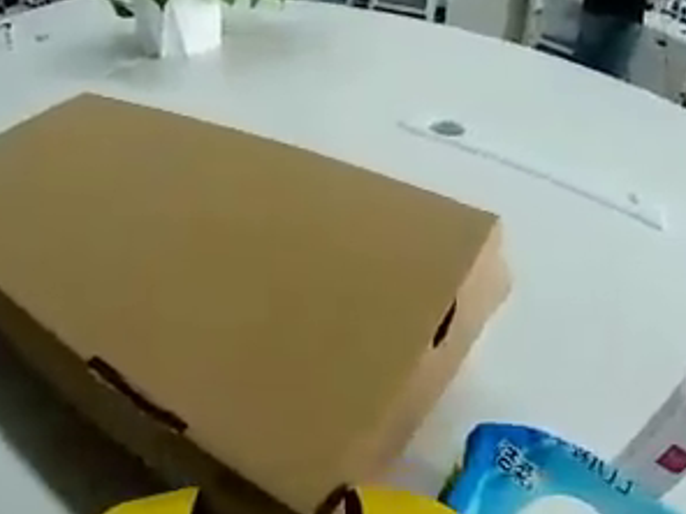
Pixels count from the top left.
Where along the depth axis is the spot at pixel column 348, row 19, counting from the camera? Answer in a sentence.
In camera coordinates, the spot at pixel column 348, row 19 has a depth of 0.951 m.
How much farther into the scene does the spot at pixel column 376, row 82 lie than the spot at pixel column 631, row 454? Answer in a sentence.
In this image, the spot at pixel column 376, row 82 is behind the spot at pixel column 631, row 454 by roughly 0.441 m.
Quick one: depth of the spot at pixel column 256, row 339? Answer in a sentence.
Relative to the camera, the spot at pixel column 256, row 339 sits at a depth of 0.139 m.
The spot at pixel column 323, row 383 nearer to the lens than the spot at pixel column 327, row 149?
yes
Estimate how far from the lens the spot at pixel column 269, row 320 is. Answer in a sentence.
Measured from the camera, the spot at pixel column 269, row 320 is 0.145 m away.
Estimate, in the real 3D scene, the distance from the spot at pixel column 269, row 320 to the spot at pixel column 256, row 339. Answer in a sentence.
The distance separating the spot at pixel column 269, row 320 and the spot at pixel column 256, row 339 is roughly 0.008 m.
